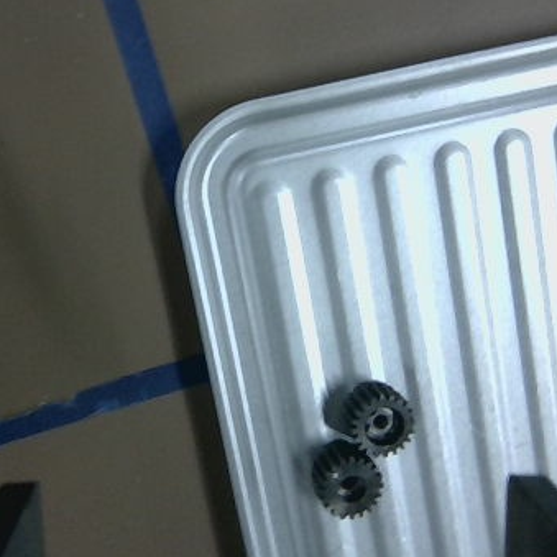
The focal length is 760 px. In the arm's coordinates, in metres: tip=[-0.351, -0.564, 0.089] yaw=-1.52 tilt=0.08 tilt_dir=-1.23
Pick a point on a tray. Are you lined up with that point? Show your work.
Tray: pixel (538, 255)
Spot straight below the gripper: (231, 383)
Offset right in the image: about 0.102 m
Offset up in the image: about 0.036 m
Image right, in the arm's axes = (cos(yaw), sin(yaw)) = (cos(-1.52), sin(-1.52)) = (0.051, -0.999)
Image up, in the arm's axes = (-sin(yaw), cos(yaw)) = (0.999, 0.051)
Move = offset right * image right + offset up * image up = 0.102 * (0.051, -0.999) + 0.036 * (0.999, 0.051) = (0.041, -0.100) m
Target = tip + move = (-0.351, -0.564) + (0.041, -0.100) = (-0.310, -0.664) m
Distance to move = sqrt(0.041^2 + (-0.100)^2) = 0.108 m
Lined up (within 0.02 m)? 0.108 >= 0.02, so no
